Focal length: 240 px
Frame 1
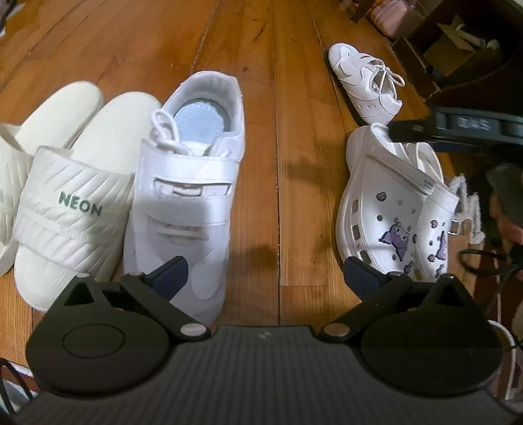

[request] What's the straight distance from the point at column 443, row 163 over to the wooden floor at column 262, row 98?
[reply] 57.6 centimetres.
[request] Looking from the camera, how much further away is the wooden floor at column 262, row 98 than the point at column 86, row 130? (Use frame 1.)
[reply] 15.6 centimetres.
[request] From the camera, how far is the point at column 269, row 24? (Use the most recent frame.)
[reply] 50.5 centimetres.
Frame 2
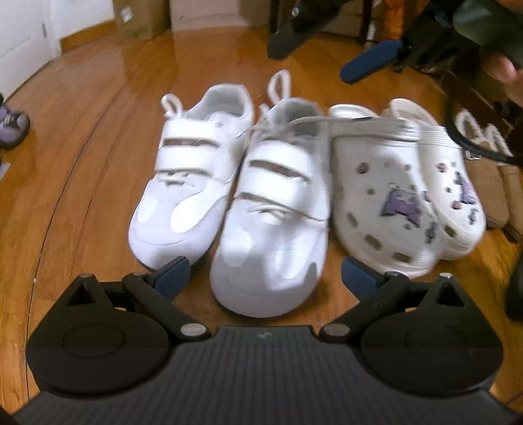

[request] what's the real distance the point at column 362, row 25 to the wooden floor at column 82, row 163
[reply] 114.4 centimetres.
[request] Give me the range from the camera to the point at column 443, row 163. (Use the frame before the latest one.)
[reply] 58.1 centimetres.
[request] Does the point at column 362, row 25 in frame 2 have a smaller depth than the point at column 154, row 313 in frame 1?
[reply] No.
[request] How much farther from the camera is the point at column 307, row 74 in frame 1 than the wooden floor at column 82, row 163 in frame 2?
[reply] 12.8 centimetres.
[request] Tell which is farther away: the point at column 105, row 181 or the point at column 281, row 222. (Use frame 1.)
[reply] The point at column 281, row 222.
